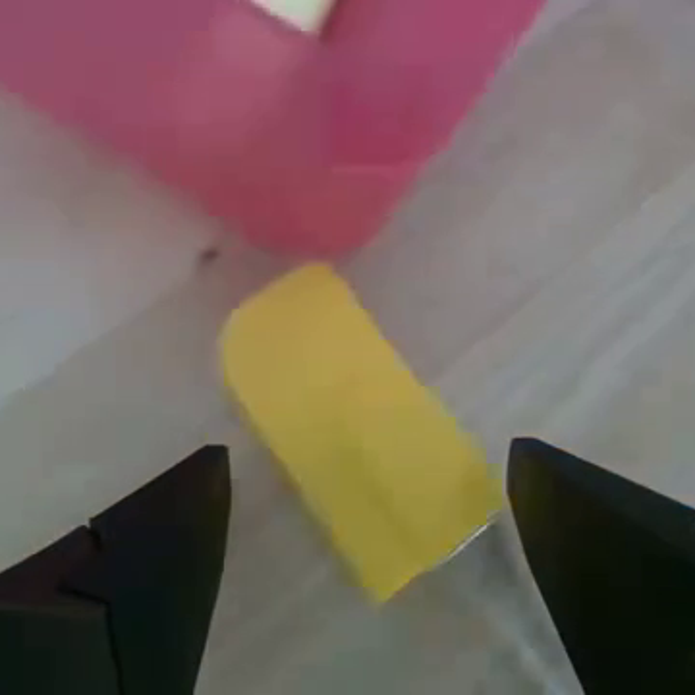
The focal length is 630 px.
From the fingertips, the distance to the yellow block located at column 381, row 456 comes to 8 millimetres.
